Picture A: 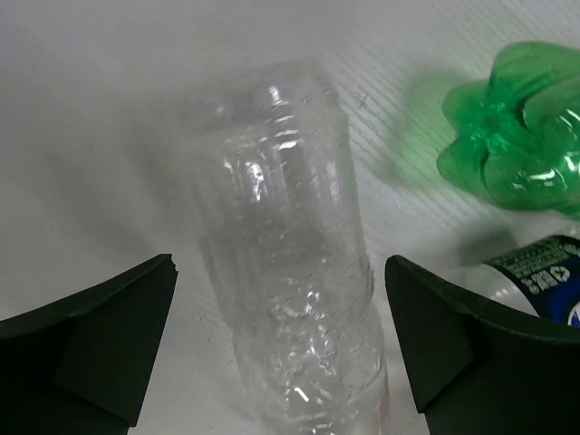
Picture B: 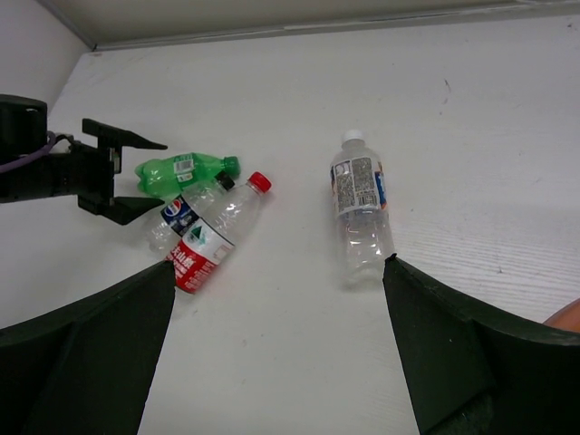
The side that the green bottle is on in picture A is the right.
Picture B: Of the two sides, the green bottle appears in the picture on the left.
